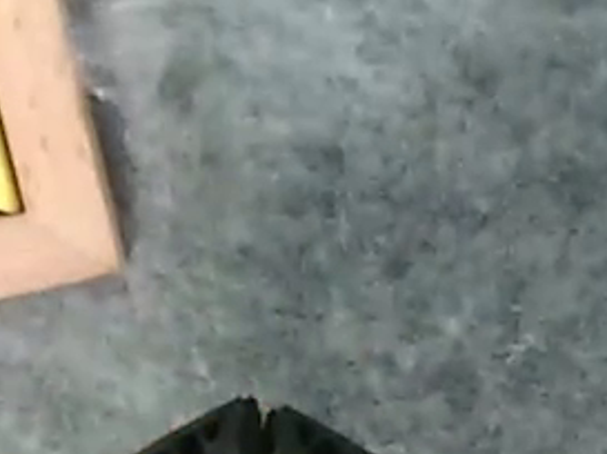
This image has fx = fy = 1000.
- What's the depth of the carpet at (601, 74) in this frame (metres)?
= 0.14
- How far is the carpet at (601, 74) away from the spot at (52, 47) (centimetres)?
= 7
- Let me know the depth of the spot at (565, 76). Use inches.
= 5
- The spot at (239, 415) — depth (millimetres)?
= 121
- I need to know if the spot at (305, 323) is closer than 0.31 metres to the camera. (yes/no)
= Yes.
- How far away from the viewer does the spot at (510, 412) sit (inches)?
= 6
